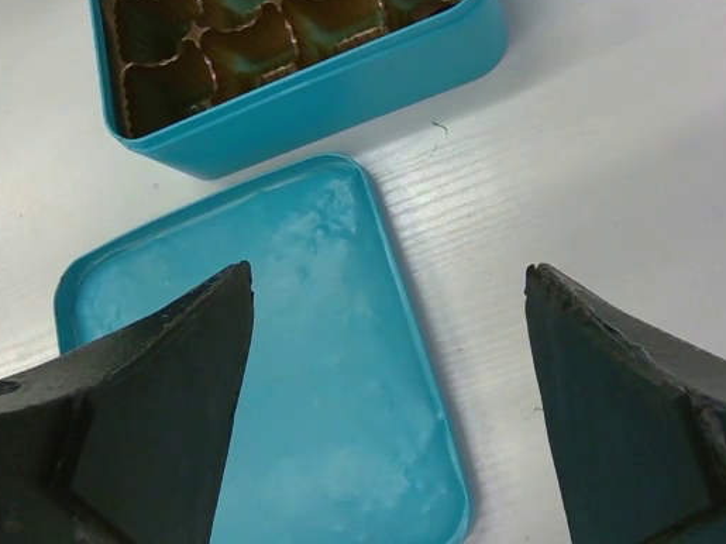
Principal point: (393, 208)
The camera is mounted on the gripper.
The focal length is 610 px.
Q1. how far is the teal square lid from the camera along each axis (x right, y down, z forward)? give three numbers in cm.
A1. [-2.1, 11.3, 26.6]

